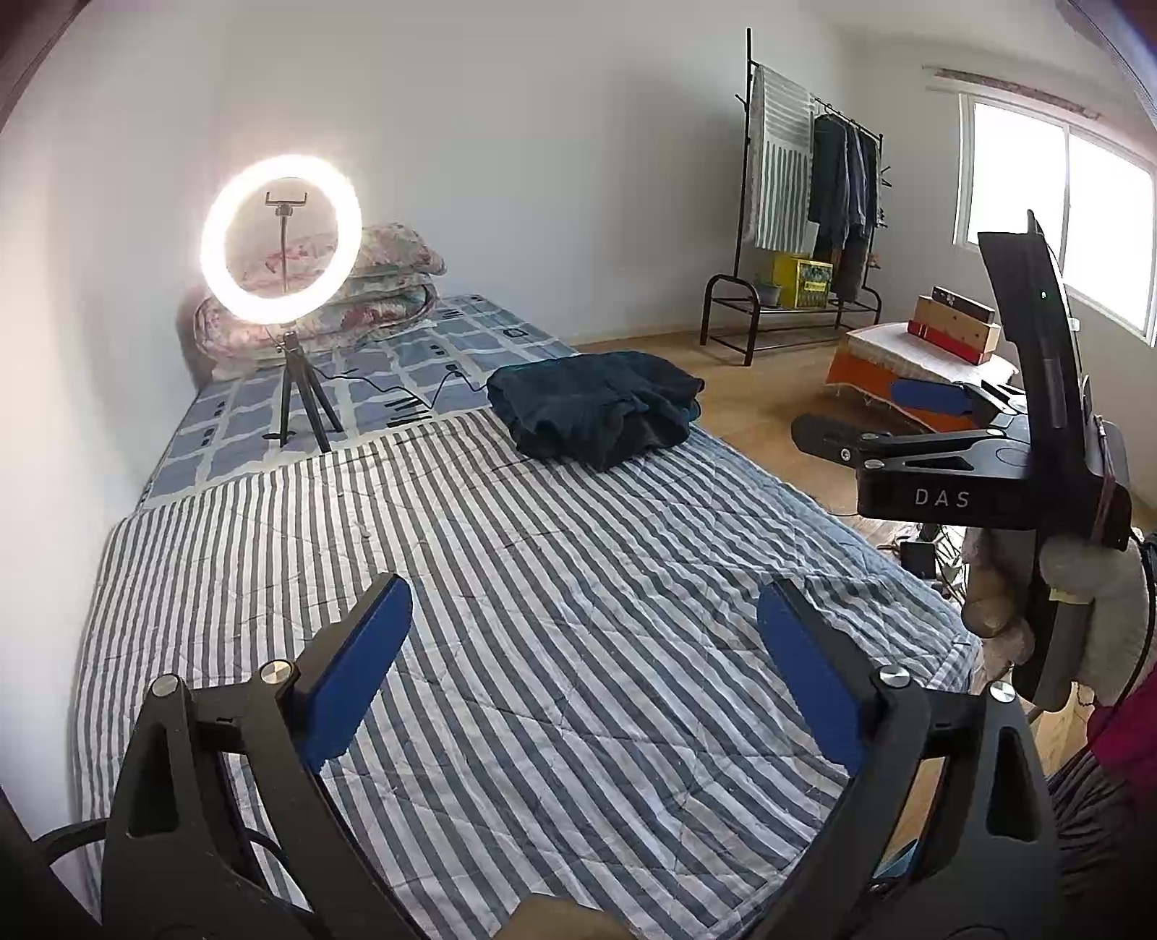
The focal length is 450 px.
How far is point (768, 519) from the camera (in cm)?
52.9
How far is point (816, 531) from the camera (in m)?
0.505
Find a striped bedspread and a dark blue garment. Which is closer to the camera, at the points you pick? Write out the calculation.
Striped bedspread: at (579, 651), depth ≈ 36.4 cm
Dark blue garment: at (597, 406), depth ≈ 63.7 cm
Depths: 36.4 < 63.7
Closer to the camera: striped bedspread
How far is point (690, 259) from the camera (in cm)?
221.2
